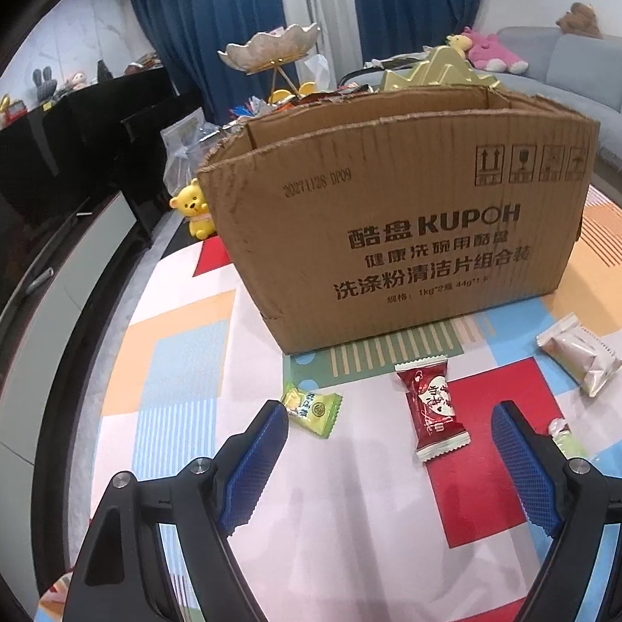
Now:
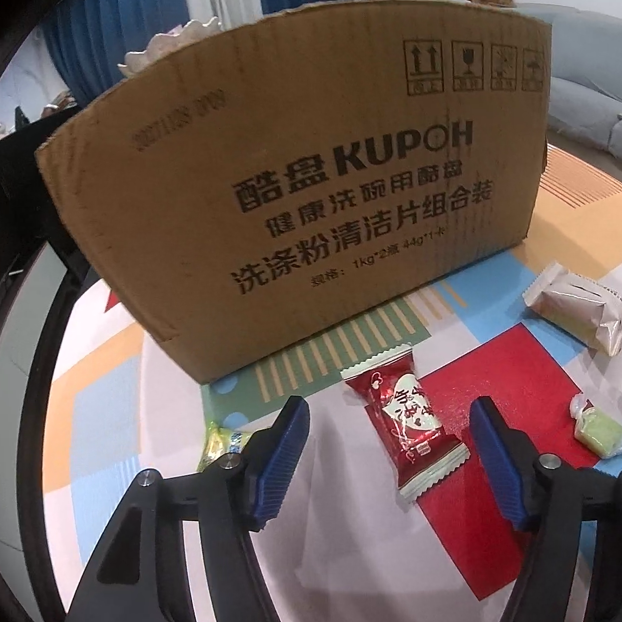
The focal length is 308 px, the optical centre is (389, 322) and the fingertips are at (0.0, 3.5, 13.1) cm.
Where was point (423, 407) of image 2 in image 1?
[445, 400]
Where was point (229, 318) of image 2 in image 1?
[323, 313]
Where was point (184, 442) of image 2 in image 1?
[262, 394]
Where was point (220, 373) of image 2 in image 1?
[304, 349]
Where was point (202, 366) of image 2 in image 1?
[292, 342]
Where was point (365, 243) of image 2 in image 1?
[429, 280]
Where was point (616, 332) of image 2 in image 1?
[600, 380]
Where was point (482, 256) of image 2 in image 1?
[517, 299]
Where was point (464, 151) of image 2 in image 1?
[511, 225]
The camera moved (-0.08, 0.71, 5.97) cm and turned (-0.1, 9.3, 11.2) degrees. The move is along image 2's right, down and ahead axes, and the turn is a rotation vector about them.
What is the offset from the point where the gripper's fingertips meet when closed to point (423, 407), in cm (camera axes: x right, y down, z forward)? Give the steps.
In image 1: (445, 400)
Lens distortion: small
With the camera's turn undone = (445, 400) rotated by (0.1, -9.3, -11.2) degrees = (408, 391)
Disparity in y = 391 - 407 = -16 px
Pixels from centre = 391 - 322 = 69 px
Depth = (focal length · move down - pixels from centre · move ahead) / disparity = (308 · 0.71 - 69 · 5.97) / (-16) = (218.68 - 411.93) / (-16) = -193.25 / (-16) = 12.1 cm
Right of the camera ≈ 1.4 cm
Down from the camera ≈ 3.5 cm
Offset = (right, down, depth) - fingertips = (1.4, 3.5, 12.1) - (0.0, 3.5, 13.1) = (1.4, 0.0, -1.0) cm
Is that point where the fingertips would close? yes
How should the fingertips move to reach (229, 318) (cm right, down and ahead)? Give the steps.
In image 1: (323, 313)
Lens distortion: too large to triangulate
Depth by eye ≈ 12.7 cm
Right of the camera ≈ -7.3 cm
Down from the camera ≈ -0.1 cm
Offset = (right, down, depth) - fingertips = (-7.3, -0.1, 12.7) - (0.0, 3.5, 13.1) = (-7.3, -3.6, -0.4) cm
Is that point where the fingertips would close? no
